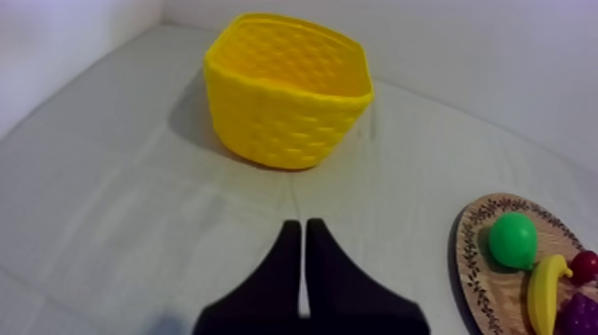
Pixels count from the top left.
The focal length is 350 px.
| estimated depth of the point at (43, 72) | 394 millimeters |
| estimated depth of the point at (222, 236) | 335 millimeters |
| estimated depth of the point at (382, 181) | 457 millimeters |
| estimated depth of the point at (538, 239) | 429 millimeters |
